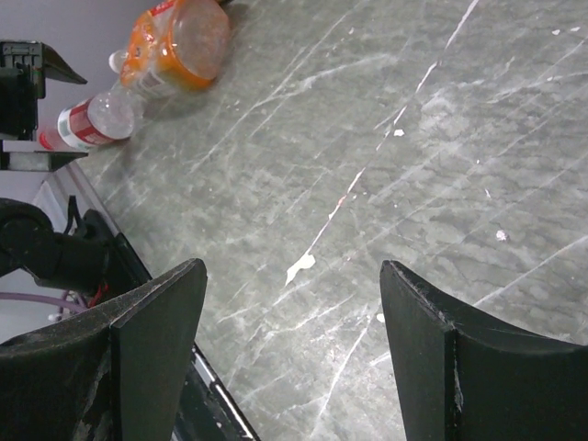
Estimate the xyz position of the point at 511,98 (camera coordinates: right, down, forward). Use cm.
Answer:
(14.8, -8.3, 26.5)

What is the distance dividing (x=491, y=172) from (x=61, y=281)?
432 mm

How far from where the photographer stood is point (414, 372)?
10.2 centimetres

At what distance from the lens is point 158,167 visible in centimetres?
49.8

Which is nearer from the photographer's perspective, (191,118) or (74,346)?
(74,346)

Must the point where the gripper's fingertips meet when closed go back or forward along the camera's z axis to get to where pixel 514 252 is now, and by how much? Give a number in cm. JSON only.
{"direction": "forward", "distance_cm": 8.7}

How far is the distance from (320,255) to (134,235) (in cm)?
27.1

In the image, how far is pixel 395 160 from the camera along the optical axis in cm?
30.4

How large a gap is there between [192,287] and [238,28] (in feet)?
1.419

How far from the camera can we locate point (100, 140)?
21.86 inches

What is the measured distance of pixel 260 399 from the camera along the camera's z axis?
0.315m

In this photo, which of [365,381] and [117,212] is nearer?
[365,381]

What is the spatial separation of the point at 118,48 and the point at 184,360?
25.69 inches

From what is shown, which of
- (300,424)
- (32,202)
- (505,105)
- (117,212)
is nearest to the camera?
(505,105)

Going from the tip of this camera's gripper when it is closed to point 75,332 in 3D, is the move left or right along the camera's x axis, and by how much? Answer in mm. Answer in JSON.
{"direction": "left", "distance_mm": 44}

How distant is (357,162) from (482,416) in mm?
274

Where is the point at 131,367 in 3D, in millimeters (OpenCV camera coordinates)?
(-36, 33, 90)

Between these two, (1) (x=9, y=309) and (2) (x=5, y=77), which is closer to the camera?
(2) (x=5, y=77)

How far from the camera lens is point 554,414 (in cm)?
5.0

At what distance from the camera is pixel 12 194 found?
0.668 meters

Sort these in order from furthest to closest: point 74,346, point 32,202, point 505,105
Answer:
point 32,202, point 505,105, point 74,346

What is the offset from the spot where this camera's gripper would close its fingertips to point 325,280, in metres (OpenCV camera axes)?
(0.025, 0.029, 0.161)

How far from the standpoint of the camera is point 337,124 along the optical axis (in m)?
0.348

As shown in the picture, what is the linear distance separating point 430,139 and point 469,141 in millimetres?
29

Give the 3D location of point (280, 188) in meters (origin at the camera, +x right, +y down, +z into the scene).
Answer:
(-0.012, -0.029, 0.366)

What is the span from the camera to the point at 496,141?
0.860ft

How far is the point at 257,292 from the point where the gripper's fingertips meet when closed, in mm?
205
